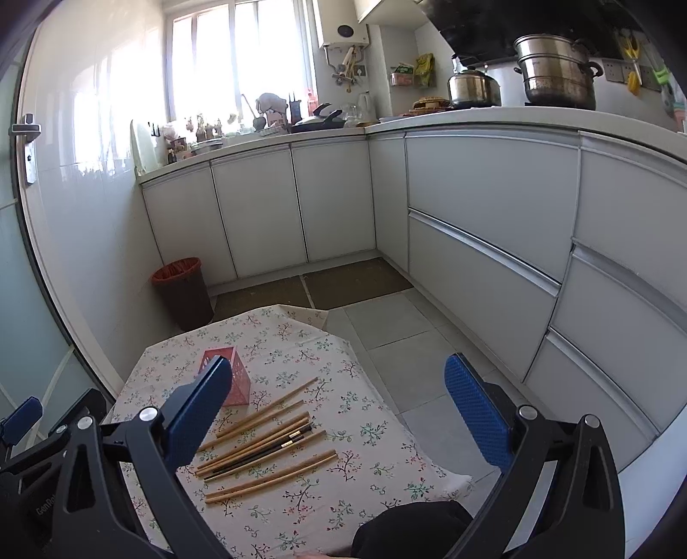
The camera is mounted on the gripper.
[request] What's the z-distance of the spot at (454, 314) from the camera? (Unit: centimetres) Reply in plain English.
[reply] The distance from the camera to the spot at (454, 314) is 95.2 centimetres.
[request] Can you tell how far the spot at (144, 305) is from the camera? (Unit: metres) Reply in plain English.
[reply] In this image, the depth of the spot at (144, 305) is roughly 0.930 metres.
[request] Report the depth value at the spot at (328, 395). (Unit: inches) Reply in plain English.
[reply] Looking through the camera, the spot at (328, 395) is about 18.6 inches away.
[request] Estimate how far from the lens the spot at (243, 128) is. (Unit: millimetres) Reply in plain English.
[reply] The camera sees the spot at (243, 128) at a depth of 1515 millimetres.
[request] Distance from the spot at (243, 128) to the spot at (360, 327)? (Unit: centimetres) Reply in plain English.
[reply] Measured point to point, the spot at (360, 327) and the spot at (243, 128) are 152.5 centimetres apart.
